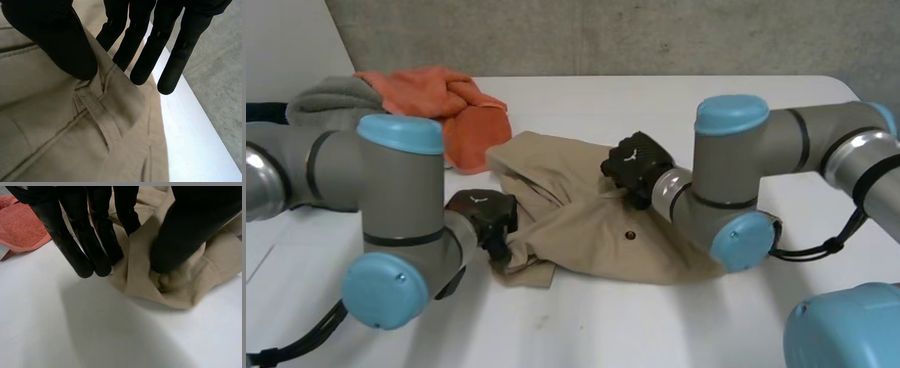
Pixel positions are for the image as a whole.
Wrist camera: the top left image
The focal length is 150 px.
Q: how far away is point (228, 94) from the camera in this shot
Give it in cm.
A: ~44.3 centimeters
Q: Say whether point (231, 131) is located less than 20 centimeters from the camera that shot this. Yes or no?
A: no
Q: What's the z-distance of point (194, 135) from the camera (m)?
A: ~0.340 meters
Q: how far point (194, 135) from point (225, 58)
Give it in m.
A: ~0.276 meters
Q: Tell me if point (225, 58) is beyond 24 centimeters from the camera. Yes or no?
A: yes
